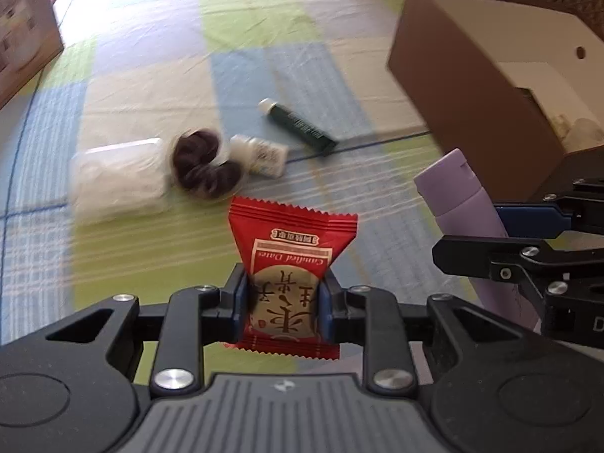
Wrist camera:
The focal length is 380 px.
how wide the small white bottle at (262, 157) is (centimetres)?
It measures about 2.8 cm.

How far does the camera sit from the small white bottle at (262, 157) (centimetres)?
It's roughly 29.7 cm from the lens.

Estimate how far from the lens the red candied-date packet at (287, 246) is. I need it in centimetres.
I'd estimate 13.3 cm.

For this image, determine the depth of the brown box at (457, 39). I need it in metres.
0.281 m.

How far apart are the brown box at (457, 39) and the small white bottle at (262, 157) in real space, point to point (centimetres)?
It's about 19.6 cm.

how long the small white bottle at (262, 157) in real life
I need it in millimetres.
46 mm end to end.

